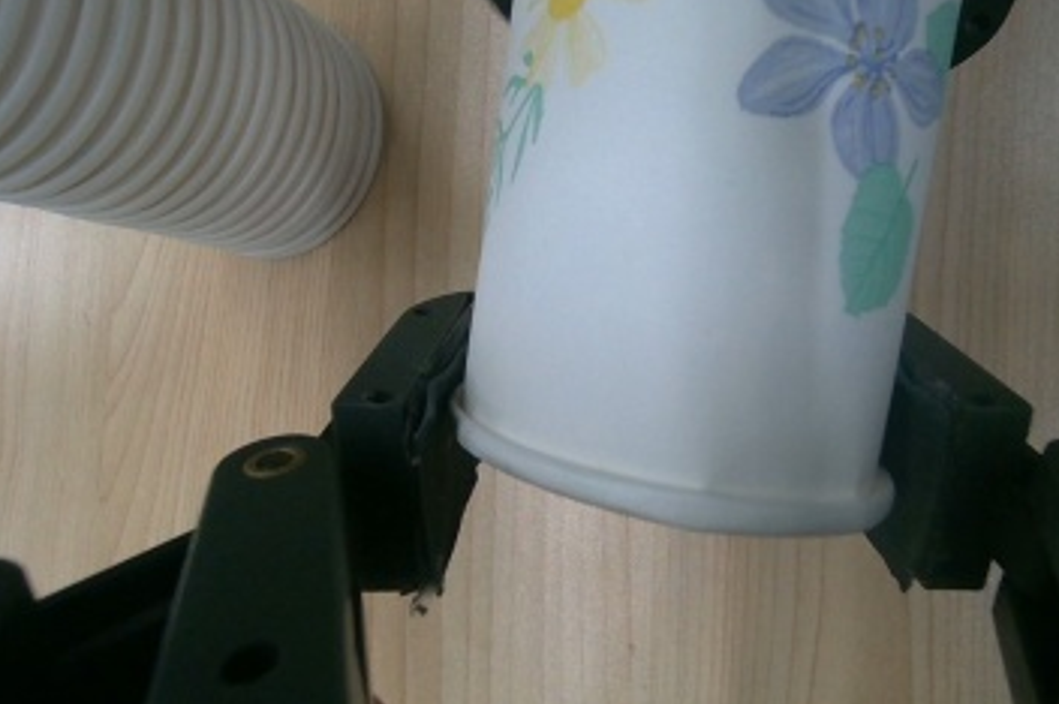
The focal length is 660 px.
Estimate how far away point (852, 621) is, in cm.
15.2
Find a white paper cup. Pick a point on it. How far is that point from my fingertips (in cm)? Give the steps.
Where the fingertips would meet: at (669, 363), depth: about 11.2 cm
White paper cup: at (720, 121), depth: about 6.5 cm
Ahead = object depth - fingertip depth = 6.5 - 11.2 = -4.7 cm
Right of the fingertips: about 0.1 cm
Down from the fingertips: about -2.5 cm
Straight-line distance = sqrt(ahead^2 + right^2 + down^2) = sqrt((-4.7)^2 + 0.1^2 + (-2.5)^2) = 5.3 cm
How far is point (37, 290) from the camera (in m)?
0.224
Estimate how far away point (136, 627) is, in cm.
6.4
